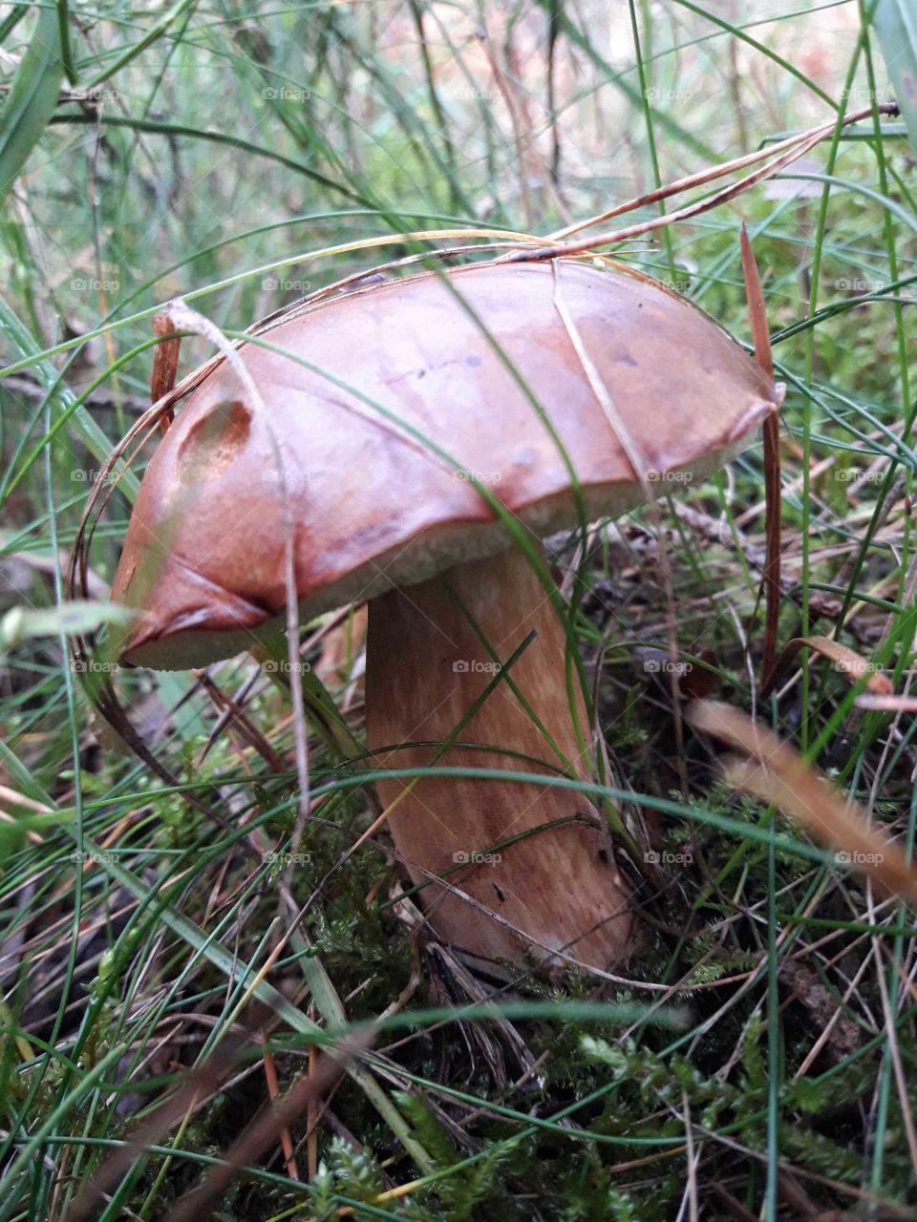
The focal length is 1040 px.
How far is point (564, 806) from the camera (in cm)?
15.0
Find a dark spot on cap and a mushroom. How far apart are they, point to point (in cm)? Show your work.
Dark spot on cap: at (214, 441), depth ≈ 12.9 cm
Mushroom: at (445, 549), depth ≈ 11.5 cm
Difference across the image ≈ 3.2 cm
Depth difference = 12.9 - 11.5 = 1.4 cm
Total distance = √(difference across the image² + depth difference²) = √(3.2² + 1.4²) = 3.5 cm
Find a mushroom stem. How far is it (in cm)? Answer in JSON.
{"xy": [490, 811], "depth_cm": 14.9}
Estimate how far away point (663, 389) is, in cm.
11.9
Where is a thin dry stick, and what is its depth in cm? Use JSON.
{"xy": [771, 453], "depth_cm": 15.1}
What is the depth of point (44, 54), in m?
0.165
